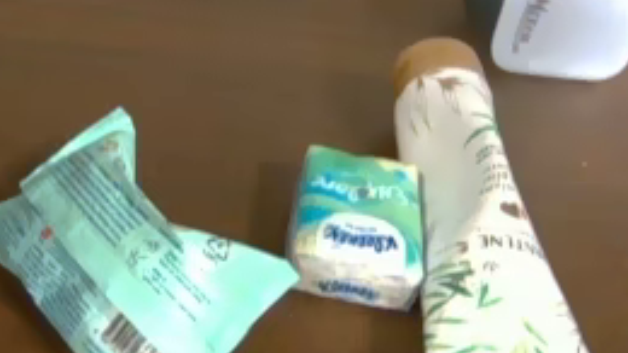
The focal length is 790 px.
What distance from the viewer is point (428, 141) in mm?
398

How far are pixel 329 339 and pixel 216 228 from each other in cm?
7.5

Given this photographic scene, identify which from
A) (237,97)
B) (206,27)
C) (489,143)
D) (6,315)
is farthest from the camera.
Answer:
(206,27)

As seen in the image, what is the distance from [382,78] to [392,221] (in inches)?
6.96

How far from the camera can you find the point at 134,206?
0.279 meters

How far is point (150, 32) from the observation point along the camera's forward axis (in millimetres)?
490

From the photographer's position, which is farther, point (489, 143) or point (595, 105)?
point (595, 105)

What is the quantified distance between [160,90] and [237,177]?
0.084 meters

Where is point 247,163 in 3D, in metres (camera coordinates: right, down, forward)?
(-0.035, -0.007, 0.404)

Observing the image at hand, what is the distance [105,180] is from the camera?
11.42 inches

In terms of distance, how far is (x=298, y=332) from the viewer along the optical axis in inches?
12.59

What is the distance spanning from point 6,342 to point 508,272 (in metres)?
0.195

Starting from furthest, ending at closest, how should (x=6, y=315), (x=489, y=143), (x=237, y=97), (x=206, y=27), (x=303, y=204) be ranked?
(x=206, y=27) → (x=237, y=97) → (x=489, y=143) → (x=303, y=204) → (x=6, y=315)

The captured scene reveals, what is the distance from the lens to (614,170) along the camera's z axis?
0.469 m

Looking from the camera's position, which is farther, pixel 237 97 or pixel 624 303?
pixel 237 97

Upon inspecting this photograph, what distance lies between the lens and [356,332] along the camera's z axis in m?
0.327

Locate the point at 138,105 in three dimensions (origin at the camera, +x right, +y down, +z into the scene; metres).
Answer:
(-0.096, -0.039, 0.423)

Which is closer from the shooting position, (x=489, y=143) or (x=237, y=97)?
(x=489, y=143)

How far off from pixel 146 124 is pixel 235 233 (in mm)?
91

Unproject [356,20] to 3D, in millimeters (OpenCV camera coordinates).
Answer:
(26, -106, 558)

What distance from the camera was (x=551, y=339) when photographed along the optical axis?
1.025 ft

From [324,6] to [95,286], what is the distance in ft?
1.133

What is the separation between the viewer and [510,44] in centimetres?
53.0
